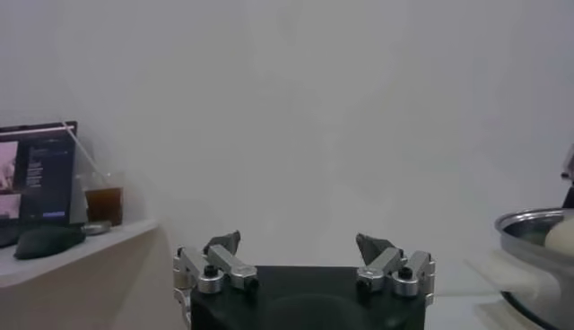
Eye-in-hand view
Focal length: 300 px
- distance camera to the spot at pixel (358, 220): 26.1 in
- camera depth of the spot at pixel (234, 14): 27.0 in
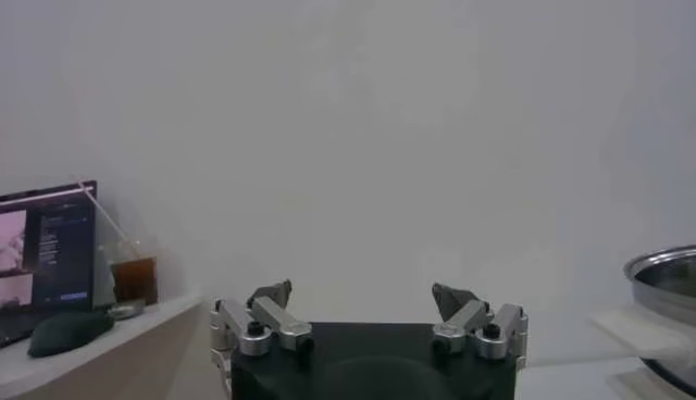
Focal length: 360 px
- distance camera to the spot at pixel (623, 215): 24.1 in
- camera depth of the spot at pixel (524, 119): 25.0 in
